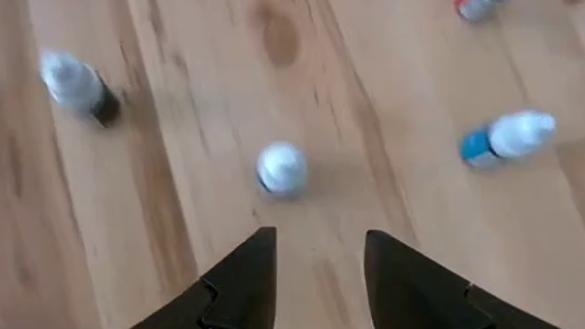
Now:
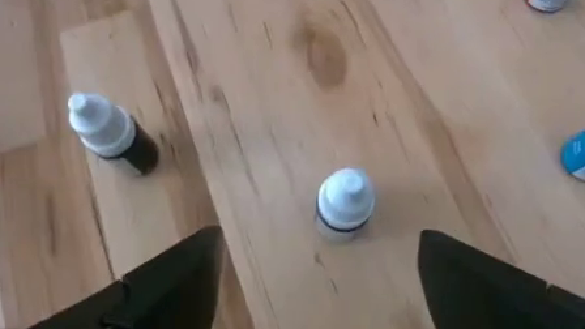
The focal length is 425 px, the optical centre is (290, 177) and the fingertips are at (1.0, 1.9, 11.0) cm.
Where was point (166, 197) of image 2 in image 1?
[125, 150]
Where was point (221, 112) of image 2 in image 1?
[181, 77]
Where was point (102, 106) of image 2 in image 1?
[75, 68]
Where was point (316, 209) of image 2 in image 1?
[257, 172]
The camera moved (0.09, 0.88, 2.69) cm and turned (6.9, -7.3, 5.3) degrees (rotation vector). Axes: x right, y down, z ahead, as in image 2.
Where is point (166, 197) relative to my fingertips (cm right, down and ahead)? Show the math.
In image 1: (125, 150)
Lens distortion: small
Without the rotation = (125, 150) rotated by (-6.9, 7.3, -5.3) degrees = (185, 214)
Disparity in x = 185 - 166 = 19 px
Pixels from centre = 185 - 290 = -105 px
Depth = (focal length * move right - pixels from centre * move ahead) / disparity = (425 * 0.09 - (-105) * 2.69) / 19 = (38.25 - (-282.45)) / 19 = 320.7 / 19 = 16.9 cm
Right of the camera = (x - centre x) * depth / focal length = (166 - 290) * 16.9 / 425 = -4.9 cm
Down from the camera = (y - centre y) * depth / focal length = (197 - 177) * 16.9 / 425 = 0.8 cm
Offset = (right, down, depth) - fingertips = (-4.9, 0.8, 16.9) - (1.0, 1.9, 11.0) = (-5.9, -1.1, 5.9) cm
Would closing now pinch that exact spot? no
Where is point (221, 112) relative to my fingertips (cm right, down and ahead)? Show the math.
In image 1: (181, 77)
Lens distortion: small
Without the rotation = (181, 77) rotated by (-6.9, 7.3, -5.3) degrees = (233, 139)
Disparity in y = 139 - 112 = 27 px
Pixels from centre = 139 - 177 = -38 px
Depth = (focal length * move down - pixels from centre * move ahead) / disparity = (425 * 0.88 - (-38) * 2.69) / 27 = (374 - (-102.22)) / 27 = 476.22 / 27 = 17.6 cm
Right of the camera = (x - centre x) * depth / focal length = (221 - 290) * 17.6 / 425 = -2.9 cm
Down from the camera = (y - centre y) * depth / focal length = (112 - 177) * 17.6 / 425 = -2.7 cm
Offset = (right, down, depth) - fingertips = (-2.9, -2.7, 17.6) - (1.0, 1.9, 11.0) = (-3.9, -4.6, 6.6) cm
Would closing now pinch that exact spot? no
